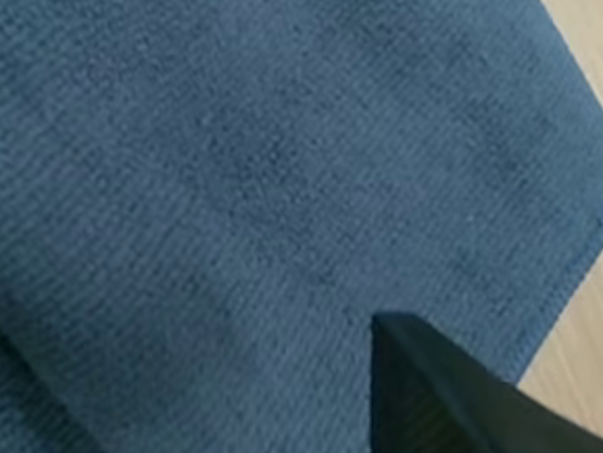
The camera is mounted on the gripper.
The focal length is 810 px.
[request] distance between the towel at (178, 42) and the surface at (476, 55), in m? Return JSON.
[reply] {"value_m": 0.081}
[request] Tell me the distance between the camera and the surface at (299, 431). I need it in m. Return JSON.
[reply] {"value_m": 0.162}
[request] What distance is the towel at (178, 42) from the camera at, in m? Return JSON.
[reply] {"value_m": 0.155}
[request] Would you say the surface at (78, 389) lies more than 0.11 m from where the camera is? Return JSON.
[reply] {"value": true}
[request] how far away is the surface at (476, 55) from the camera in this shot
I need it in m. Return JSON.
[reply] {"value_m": 0.201}
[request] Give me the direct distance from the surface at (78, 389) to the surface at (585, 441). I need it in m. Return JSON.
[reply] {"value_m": 0.089}
